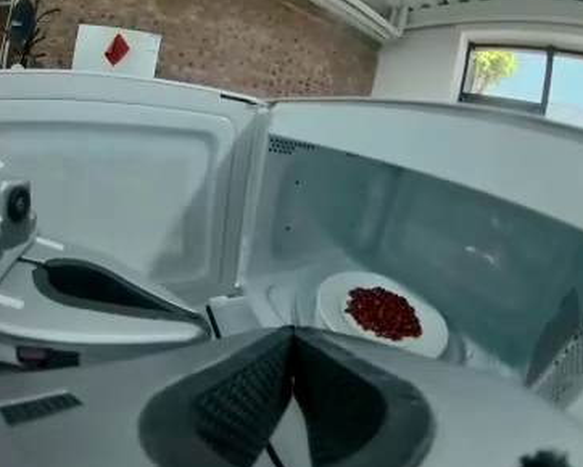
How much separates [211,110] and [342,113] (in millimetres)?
121

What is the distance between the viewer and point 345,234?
1.207ft

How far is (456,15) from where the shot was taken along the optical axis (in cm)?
158.9

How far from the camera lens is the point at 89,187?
171 mm

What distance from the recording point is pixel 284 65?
206.5 centimetres

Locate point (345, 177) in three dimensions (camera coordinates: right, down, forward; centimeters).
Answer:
(7.2, -7.3, 31.2)

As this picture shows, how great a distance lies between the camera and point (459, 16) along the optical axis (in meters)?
1.570

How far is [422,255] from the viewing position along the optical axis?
14.18 inches

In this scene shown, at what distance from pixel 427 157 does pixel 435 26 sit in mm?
3220

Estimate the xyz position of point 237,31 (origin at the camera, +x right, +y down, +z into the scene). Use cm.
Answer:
(-50.1, -177.7, 170.4)

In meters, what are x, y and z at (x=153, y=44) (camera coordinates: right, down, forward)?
(-0.817, -1.066, 1.050)

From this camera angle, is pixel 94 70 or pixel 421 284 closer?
pixel 421 284

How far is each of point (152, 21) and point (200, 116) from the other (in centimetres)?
218.6

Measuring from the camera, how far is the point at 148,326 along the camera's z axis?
0.098 meters

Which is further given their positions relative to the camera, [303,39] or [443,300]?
[303,39]

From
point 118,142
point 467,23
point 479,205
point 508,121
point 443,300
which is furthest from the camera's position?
point 467,23

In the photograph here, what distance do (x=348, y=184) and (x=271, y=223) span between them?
125 millimetres

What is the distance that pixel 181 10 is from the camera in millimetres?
1400

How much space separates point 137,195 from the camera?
0.651 ft

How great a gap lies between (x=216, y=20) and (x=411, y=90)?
2197 mm

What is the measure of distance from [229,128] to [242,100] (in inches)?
1.11

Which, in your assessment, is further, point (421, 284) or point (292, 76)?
point (292, 76)

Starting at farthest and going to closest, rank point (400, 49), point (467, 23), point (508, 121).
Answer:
point (400, 49)
point (467, 23)
point (508, 121)
